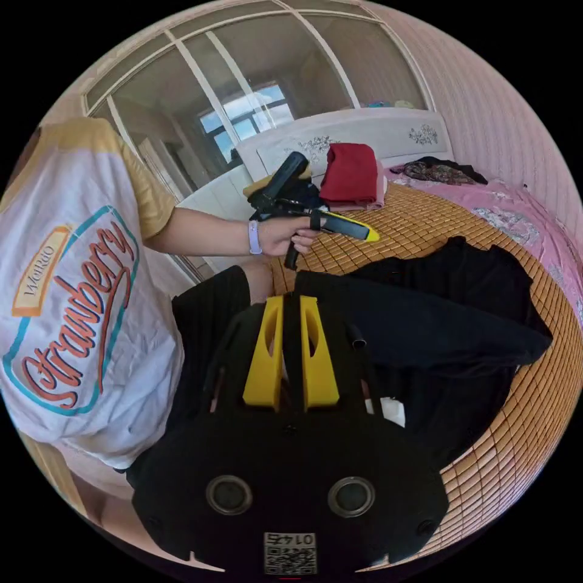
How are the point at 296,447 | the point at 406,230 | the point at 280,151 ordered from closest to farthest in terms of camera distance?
the point at 296,447 → the point at 406,230 → the point at 280,151

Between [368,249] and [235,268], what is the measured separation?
1.311ft

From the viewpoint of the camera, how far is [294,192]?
673 millimetres

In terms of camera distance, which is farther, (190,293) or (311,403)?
(190,293)

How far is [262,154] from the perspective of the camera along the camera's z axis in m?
0.876

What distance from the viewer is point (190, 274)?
1443 mm

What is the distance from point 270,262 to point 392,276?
1.384 feet

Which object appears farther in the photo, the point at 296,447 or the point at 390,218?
the point at 390,218

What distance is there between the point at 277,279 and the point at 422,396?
1.572ft

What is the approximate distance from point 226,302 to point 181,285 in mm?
1229

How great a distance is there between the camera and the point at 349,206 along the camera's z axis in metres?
0.657

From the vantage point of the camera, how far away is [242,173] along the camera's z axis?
102.1cm

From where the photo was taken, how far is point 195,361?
31.5 cm

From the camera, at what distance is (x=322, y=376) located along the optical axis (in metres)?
0.066

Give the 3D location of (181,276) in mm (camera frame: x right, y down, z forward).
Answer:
(-1020, -195, 1363)

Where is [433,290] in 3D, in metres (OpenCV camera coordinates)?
(0.300, -0.014, 0.285)

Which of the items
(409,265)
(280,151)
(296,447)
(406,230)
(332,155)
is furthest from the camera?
(280,151)

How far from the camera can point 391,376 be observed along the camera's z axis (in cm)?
22.8

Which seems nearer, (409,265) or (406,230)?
(409,265)

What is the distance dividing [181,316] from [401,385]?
0.473 meters

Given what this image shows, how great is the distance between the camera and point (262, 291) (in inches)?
19.72

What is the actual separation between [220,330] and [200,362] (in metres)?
0.089

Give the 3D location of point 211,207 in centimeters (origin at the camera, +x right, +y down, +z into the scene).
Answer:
(-64.4, -71.7, 116.0)
